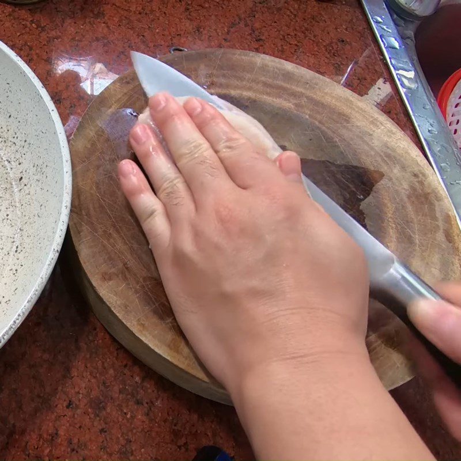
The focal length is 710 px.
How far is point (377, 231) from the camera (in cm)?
54.1
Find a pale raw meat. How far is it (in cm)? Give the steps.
Position in the image: (238, 124)
Edge pixels: (146, 109), (280, 149)
Apparent size = √((280 - 146)² + (149 - 109)²) = 140 px
Real size ≈ 10.3 cm
Depth = focal length · real size / apparent size = 710 · 10.3 / 140 = 52.2 cm
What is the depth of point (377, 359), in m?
0.492
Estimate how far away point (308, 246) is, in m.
0.455
